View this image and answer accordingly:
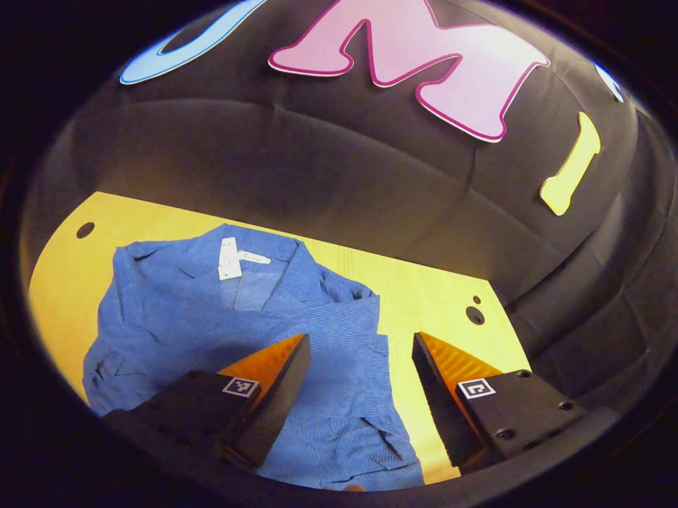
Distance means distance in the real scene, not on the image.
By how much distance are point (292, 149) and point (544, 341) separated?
93.1cm

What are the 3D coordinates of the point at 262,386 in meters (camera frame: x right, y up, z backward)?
(-0.036, -0.066, -0.079)

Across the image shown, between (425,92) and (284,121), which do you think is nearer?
(425,92)

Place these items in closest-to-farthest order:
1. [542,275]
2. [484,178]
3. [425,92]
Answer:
[425,92] < [484,178] < [542,275]

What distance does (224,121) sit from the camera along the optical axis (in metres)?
0.25

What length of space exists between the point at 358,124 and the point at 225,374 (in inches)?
13.31

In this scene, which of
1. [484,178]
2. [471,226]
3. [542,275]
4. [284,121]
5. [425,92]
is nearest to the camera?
[425,92]

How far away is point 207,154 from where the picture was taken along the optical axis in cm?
29.0

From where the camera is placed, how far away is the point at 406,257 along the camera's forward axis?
0.47m

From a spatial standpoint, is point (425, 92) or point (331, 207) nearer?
point (425, 92)

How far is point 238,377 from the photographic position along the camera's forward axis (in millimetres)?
85

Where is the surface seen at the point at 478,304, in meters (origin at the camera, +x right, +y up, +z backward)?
(0.314, -0.130, -0.430)

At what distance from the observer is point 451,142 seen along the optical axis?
0.28 meters

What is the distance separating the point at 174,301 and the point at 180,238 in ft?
0.46

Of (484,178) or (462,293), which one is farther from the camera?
(462,293)

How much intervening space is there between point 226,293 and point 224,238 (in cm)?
11.7

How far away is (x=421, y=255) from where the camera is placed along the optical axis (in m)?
0.47

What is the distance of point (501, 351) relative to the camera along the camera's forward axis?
0.32 meters

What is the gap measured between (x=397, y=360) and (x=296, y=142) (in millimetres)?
375

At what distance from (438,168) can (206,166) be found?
38.4 centimetres

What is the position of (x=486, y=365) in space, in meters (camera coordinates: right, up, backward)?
(0.074, -0.065, -0.084)

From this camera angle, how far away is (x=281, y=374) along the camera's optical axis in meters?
0.09

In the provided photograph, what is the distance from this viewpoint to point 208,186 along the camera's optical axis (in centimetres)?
33.7
